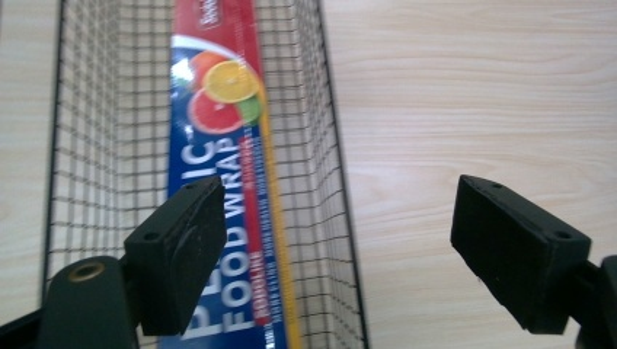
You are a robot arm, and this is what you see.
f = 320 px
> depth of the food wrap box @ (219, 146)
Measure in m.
about 0.152 m
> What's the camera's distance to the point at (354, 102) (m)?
about 0.275 m
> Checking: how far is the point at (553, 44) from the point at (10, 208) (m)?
about 0.500 m
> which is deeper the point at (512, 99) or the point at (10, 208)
the point at (512, 99)
